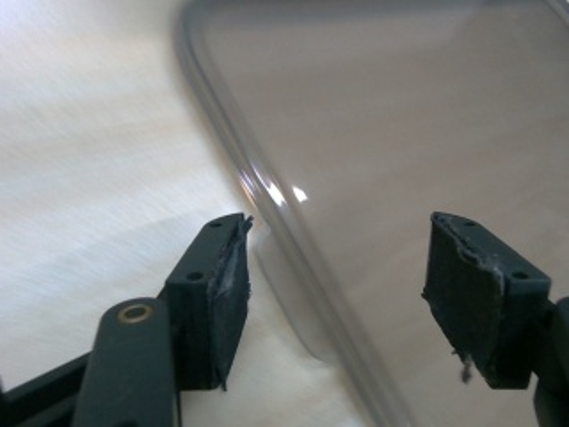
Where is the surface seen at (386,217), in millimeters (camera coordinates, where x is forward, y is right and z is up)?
(148, 40, -2)

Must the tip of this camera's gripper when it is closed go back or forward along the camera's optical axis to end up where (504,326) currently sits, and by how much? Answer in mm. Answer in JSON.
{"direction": "back", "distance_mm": 45}

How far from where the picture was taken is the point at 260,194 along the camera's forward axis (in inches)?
5.22

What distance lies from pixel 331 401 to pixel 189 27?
5.56 inches

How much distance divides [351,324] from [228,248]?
6.1 cm

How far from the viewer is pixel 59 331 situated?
9.8 centimetres

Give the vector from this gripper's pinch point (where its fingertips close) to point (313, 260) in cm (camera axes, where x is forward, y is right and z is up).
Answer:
(1.7, -0.7, -0.8)

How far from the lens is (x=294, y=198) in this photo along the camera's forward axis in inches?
5.37

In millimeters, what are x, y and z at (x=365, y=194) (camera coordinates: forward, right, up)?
(149, 32, 7)

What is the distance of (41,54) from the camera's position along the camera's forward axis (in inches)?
4.89

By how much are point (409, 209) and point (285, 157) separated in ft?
0.182

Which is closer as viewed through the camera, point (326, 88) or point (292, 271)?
point (292, 271)

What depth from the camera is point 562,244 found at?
0.183m

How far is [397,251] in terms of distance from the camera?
144 mm

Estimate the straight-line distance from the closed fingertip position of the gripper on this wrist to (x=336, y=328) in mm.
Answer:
31

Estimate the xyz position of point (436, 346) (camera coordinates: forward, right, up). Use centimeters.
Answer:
(13.4, 5.4, -4.7)

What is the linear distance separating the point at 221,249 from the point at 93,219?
0.051 meters

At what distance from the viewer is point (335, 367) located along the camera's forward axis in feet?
0.388

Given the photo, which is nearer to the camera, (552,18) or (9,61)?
(9,61)

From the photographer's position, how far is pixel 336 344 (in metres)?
0.121

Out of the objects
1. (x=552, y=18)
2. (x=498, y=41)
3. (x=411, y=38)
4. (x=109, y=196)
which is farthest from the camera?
(x=552, y=18)

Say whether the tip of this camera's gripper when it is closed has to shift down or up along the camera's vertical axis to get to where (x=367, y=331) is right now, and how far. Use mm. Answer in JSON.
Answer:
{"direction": "down", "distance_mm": 32}

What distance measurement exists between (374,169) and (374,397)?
0.084 m

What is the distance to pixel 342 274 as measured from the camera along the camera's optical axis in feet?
0.432

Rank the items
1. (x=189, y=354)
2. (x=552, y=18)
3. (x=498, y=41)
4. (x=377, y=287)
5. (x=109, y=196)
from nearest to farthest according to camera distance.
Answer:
(x=189, y=354)
(x=109, y=196)
(x=377, y=287)
(x=498, y=41)
(x=552, y=18)

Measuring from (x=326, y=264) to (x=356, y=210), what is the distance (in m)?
0.026

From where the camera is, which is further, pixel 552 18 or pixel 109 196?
pixel 552 18
